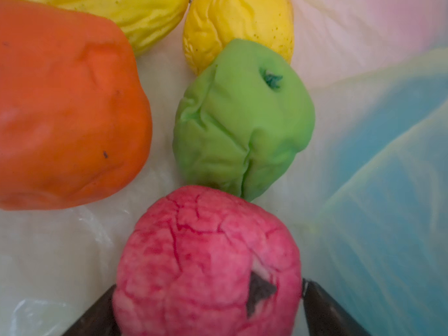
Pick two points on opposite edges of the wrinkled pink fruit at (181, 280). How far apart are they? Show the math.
Real span ≈ 6.7 cm
Edges: (119, 264), (296, 310)
Span in pixels = √((296 - 119)² + (310 - 264)²) = 183 px
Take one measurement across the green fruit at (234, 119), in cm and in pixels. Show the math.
Real span ≈ 5.7 cm
Edges: (193, 82), (287, 168)
Span in pixels = √((287 - 193)² + (168 - 82)²) = 127 px
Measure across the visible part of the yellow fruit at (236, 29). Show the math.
Real span ≈ 6.1 cm
Edges: (184, 29), (293, 29)
Span in pixels = 293 - 184 = 109 px
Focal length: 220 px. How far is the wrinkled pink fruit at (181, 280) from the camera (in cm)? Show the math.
Depth = focal length · real span / span in pixels = 220 · 6.7 / 183 = 8.1 cm
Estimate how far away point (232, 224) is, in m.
0.080
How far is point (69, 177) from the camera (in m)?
0.075
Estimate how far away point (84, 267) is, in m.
0.106
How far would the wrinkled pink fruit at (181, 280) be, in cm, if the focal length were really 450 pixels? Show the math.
Depth = focal length · real span / span in pixels = 450 · 6.7 / 183 = 16.5 cm
